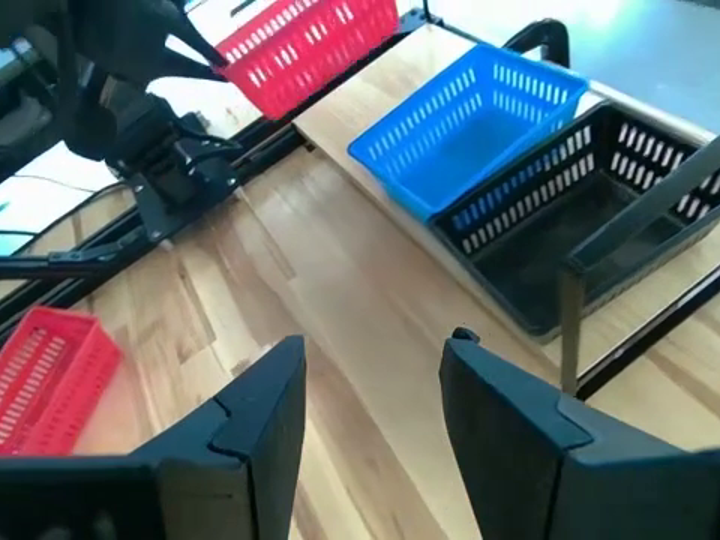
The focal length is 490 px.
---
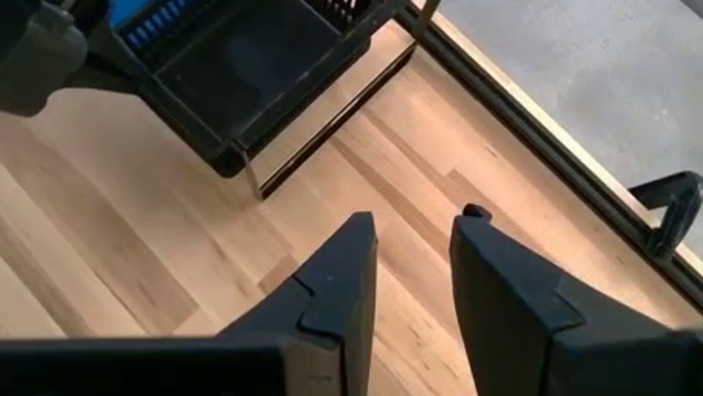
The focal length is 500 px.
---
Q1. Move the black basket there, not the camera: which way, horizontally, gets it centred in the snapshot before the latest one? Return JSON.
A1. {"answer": "left"}

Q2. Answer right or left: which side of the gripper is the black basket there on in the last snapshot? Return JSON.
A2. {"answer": "left"}

